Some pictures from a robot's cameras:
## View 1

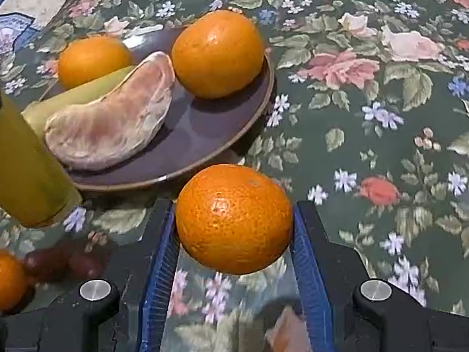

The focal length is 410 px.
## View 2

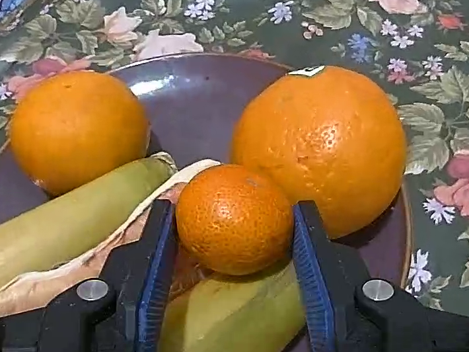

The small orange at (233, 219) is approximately 3 cm in width.
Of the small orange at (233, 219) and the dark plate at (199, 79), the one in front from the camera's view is the small orange.
